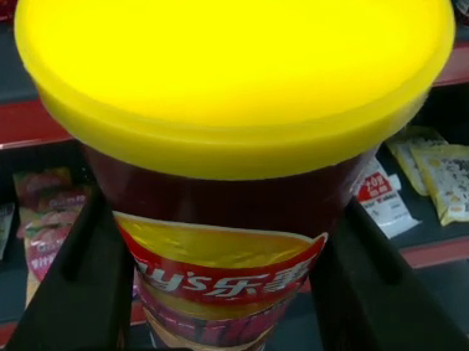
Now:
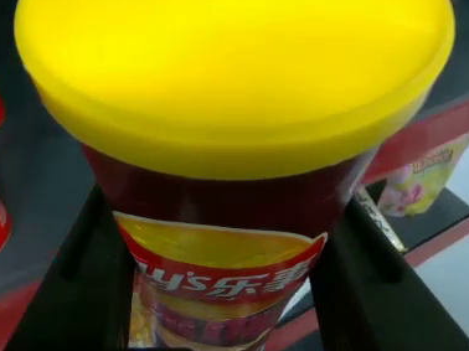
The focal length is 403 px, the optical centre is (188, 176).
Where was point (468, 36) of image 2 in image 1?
out of view
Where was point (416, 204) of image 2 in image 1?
out of view
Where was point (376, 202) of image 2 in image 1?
out of view
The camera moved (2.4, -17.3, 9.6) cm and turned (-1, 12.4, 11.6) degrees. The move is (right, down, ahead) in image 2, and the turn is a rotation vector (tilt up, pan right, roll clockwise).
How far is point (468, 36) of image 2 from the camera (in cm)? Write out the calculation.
In image 1: out of view, so can't triangulate
Depth ~ 47.1 cm
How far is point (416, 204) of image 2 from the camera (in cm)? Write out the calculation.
In image 1: out of view, so can't triangulate
Depth ~ 78.8 cm
